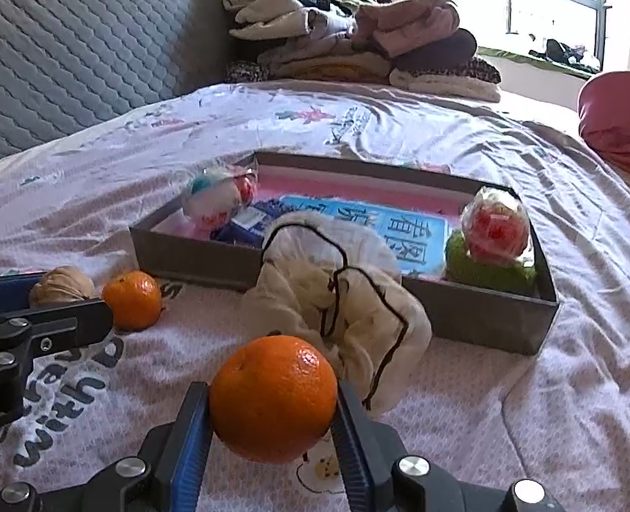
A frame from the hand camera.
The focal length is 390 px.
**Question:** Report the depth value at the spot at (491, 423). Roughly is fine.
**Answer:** 17 cm

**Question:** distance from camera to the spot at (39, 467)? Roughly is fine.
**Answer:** 13 cm

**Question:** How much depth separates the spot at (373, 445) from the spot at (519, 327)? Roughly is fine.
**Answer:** 13 cm

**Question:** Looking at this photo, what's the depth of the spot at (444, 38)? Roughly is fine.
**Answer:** 109 cm

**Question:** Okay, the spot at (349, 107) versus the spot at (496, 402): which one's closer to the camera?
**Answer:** The spot at (496, 402)

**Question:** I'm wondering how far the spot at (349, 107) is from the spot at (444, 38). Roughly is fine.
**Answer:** 62 cm

